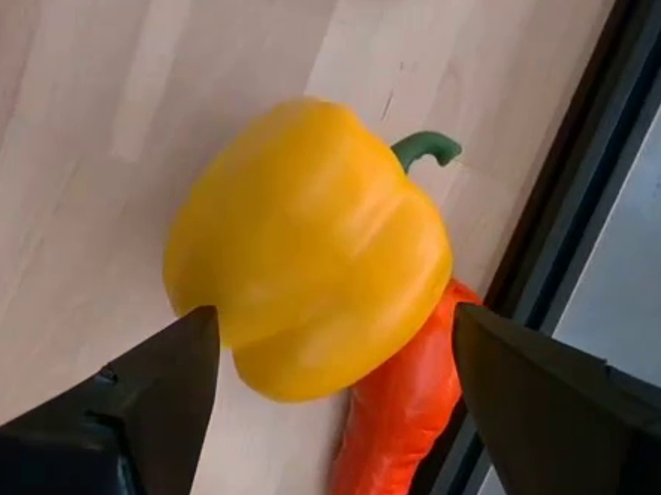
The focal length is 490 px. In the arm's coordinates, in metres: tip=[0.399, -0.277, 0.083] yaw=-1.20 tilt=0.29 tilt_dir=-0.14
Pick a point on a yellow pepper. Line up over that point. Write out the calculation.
Yellow pepper: at (307, 266)
Going straight down, the gripper lands at: (317, 323)
Gap right in the picture ≈ -0.003 m
Gap up in the picture ≈ 0.014 m
Picture right, in the arm's axes = (cos(yaw), sin(yaw)) = (cos(-1.20), sin(-1.20)) = (0.362, -0.932)
Picture up, in the arm's axes = (-sin(yaw), cos(yaw)) = (0.932, 0.362)
Move = gap right · picture right + gap up · picture up = -0.003 · (0.362, -0.932) + 0.014 · (0.932, 0.362) = (0.012, 0.008) m
Target = tip + move = (0.399, -0.277) + (0.012, 0.008) = (0.411, -0.269) m
Length of the move = √(0.012² + 0.008²) = 0.014 m
Lined up before the move (within 0.02 m)? 0.014 < 0.02, so yes
